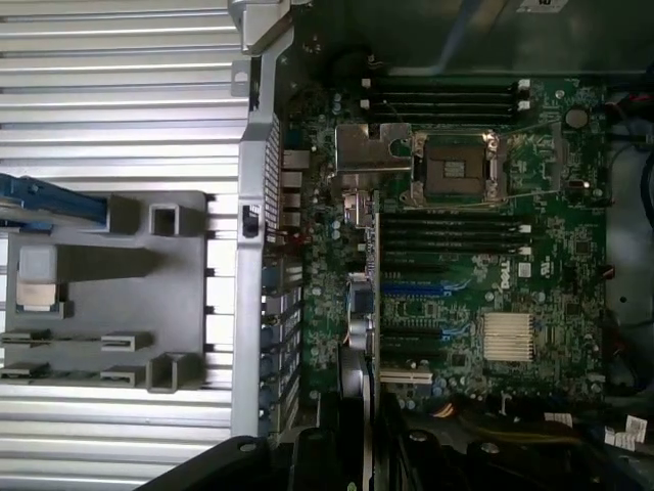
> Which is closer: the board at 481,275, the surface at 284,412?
Between the board at 481,275 and the surface at 284,412, the lens is nearest to the surface at 284,412.
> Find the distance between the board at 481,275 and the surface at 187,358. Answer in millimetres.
The vector from the board at 481,275 to the surface at 187,358 has a length of 299 millimetres.
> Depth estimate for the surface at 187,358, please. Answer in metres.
The camera is separated from the surface at 187,358 by 0.401 metres.
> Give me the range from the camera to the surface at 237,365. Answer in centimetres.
From the viewpoint of this photo, the surface at 237,365 is 24.3 centimetres away.
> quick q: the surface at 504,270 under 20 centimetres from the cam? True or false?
false
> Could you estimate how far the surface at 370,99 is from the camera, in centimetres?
Relative to the camera, the surface at 370,99 sits at a depth of 38.6 centimetres.
